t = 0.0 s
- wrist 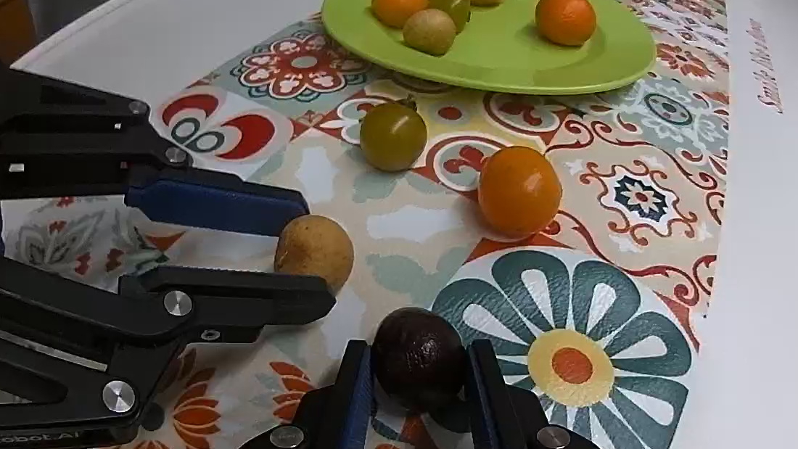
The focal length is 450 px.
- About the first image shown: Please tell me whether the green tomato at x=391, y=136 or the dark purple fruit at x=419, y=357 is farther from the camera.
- The green tomato.
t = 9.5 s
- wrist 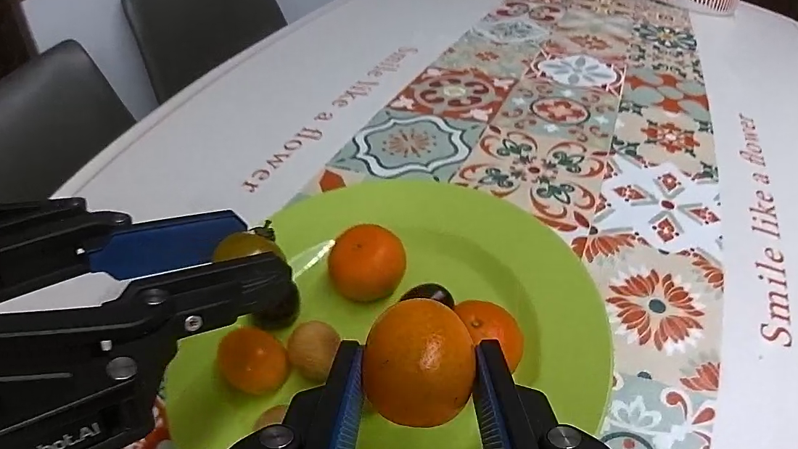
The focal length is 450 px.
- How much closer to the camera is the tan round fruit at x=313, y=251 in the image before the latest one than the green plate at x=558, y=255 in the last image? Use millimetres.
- 97 mm.
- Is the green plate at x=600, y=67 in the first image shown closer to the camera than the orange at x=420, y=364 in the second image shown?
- No.
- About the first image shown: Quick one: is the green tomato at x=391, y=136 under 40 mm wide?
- Yes.
